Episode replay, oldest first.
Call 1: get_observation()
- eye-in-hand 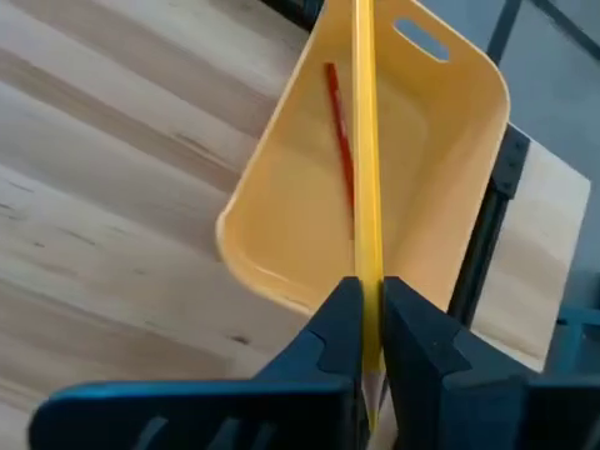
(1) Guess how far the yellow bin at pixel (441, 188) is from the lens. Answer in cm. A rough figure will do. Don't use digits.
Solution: thirty-one centimetres
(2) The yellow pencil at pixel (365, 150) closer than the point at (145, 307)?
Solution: yes
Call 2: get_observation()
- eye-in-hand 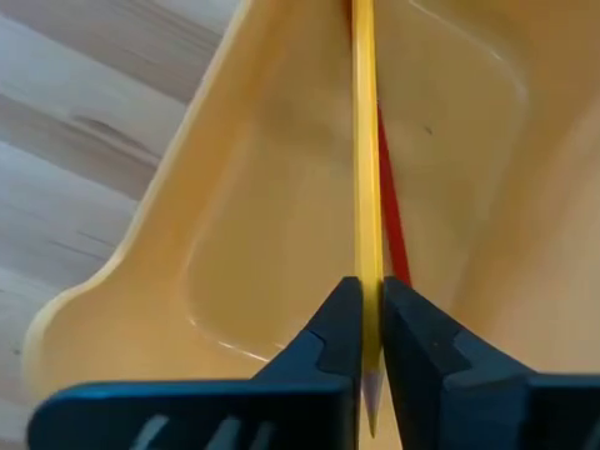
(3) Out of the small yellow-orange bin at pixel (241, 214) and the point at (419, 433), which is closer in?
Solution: the point at (419, 433)
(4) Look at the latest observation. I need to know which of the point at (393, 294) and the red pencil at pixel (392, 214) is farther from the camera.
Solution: the red pencil at pixel (392, 214)
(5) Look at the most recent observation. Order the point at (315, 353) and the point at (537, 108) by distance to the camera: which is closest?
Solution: the point at (315, 353)
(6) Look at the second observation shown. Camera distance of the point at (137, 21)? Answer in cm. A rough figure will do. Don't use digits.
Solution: seventeen centimetres
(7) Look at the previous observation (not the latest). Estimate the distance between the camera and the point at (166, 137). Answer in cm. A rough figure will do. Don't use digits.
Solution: twenty-eight centimetres
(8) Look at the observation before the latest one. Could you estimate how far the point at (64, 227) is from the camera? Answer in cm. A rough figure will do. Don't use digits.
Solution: twenty-six centimetres
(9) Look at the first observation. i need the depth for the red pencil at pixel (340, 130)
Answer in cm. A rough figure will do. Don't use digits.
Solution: thirty-two centimetres
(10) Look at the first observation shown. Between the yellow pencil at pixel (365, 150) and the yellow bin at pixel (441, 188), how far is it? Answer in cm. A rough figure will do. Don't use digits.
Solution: twenty-two centimetres
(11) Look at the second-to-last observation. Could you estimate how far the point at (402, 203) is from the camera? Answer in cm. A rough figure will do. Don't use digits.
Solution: thirty-three centimetres
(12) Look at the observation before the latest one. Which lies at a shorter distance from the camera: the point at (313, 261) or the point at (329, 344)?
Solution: the point at (329, 344)
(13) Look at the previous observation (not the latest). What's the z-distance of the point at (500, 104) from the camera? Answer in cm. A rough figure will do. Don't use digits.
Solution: twenty-eight centimetres
